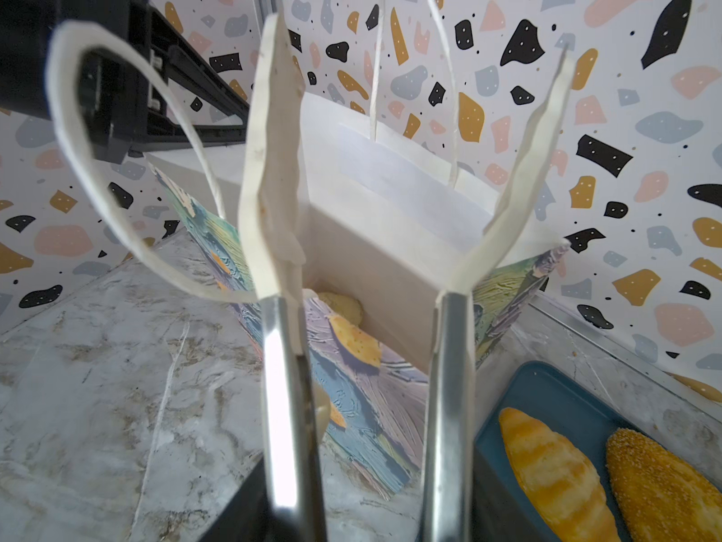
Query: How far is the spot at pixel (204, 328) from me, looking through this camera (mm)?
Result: Approximately 416mm.
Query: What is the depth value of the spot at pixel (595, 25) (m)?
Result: Approximately 0.27m.
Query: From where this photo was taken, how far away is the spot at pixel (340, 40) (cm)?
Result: Approximately 46cm.
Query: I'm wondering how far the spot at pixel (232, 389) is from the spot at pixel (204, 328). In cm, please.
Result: Approximately 10cm.
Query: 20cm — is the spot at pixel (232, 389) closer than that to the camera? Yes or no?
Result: No.
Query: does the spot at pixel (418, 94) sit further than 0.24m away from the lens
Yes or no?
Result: Yes.
